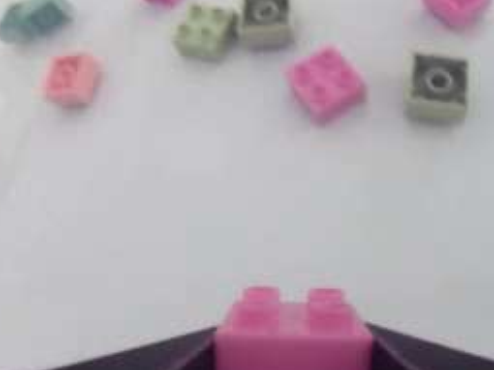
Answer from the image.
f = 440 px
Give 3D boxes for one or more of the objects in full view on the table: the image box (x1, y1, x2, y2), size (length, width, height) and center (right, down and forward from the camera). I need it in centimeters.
- teal toy brick: [407, 52, 469, 122]; [3.4, 3.1, 2.2]; [9.9, -5.0, 21.3] cm
- teal toy brick: [172, 4, 236, 62]; [3.2, 3.2, 2.2]; [-2.5, -9.3, 26.4] cm

